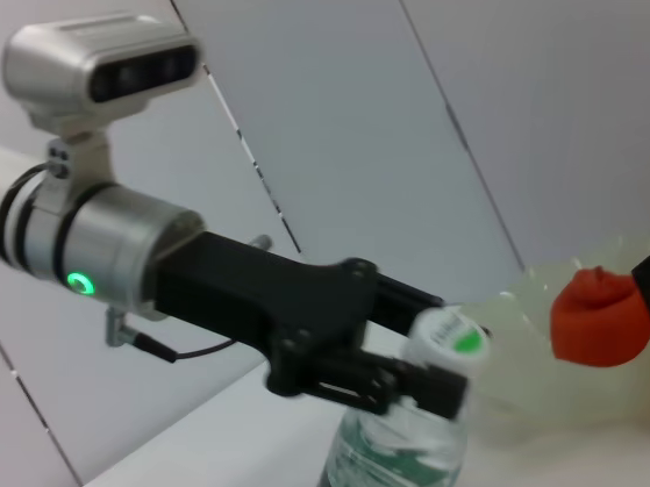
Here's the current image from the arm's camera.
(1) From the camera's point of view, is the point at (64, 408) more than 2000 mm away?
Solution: No
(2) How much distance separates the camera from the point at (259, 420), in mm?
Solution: About 761 mm
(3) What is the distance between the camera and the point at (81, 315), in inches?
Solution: About 35.1 in
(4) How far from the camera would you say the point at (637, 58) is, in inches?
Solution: About 20.2 in
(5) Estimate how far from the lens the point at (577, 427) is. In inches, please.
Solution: About 17.4 in
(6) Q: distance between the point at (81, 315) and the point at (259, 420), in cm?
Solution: About 28.7 cm
